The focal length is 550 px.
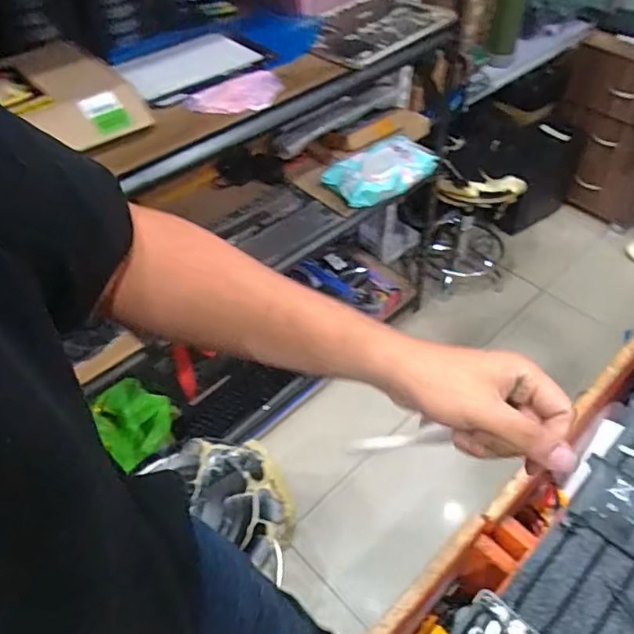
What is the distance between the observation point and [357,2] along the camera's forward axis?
1232 mm

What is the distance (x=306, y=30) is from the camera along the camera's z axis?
3.747ft

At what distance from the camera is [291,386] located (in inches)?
63.11

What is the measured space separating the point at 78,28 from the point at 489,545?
1.095 m

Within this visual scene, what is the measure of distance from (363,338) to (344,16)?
3.613 feet

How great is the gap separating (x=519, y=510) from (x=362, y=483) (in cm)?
81.5

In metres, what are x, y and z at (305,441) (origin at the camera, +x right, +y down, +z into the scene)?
(-0.031, 0.363, 1.626)

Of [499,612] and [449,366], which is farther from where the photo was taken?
[499,612]

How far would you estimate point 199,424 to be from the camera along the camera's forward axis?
5.122ft

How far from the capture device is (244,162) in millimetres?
1421

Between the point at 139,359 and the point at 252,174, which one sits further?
the point at 252,174

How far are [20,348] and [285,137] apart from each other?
126.6 cm

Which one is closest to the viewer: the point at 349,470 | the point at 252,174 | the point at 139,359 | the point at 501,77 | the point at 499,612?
the point at 499,612

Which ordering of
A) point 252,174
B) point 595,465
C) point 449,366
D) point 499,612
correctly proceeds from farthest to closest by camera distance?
point 252,174 → point 595,465 → point 499,612 → point 449,366

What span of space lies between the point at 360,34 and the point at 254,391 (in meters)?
0.955

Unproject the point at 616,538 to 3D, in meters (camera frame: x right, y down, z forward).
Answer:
(0.343, 0.254, 0.620)

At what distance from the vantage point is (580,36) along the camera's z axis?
1989mm

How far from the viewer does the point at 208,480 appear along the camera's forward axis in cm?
105.0

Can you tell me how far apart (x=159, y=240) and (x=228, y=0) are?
1.020 m

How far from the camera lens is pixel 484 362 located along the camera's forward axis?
36.0 cm

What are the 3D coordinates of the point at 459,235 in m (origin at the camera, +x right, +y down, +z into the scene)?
(0.539, -0.307, 2.046)

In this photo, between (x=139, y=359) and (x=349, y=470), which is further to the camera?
(x=349, y=470)

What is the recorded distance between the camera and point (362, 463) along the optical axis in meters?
1.585
